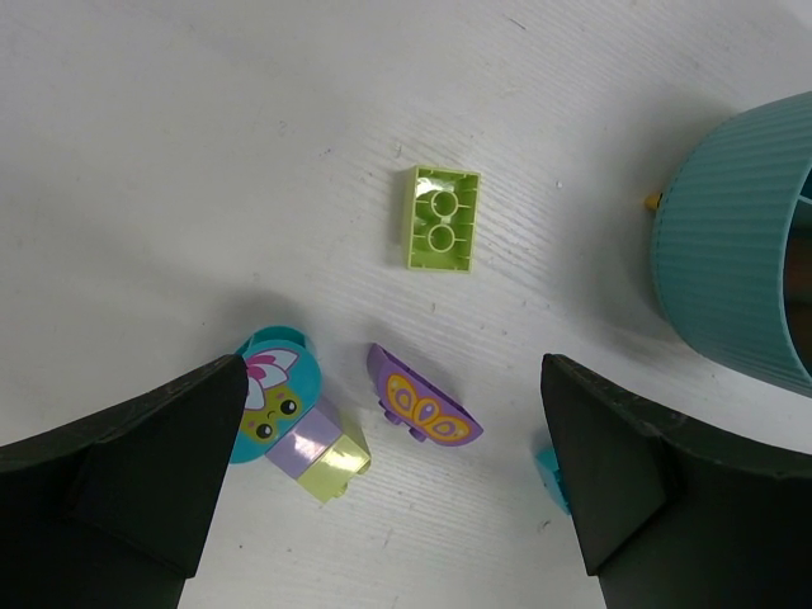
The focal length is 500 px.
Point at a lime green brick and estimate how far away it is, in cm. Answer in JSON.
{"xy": [443, 218], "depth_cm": 23.6}
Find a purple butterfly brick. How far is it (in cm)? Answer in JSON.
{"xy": [424, 400], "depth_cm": 23.5}
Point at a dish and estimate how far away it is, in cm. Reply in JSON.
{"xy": [744, 242], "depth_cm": 20.4}
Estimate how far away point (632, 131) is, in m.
0.271
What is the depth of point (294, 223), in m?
0.237
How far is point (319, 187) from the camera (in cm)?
23.7
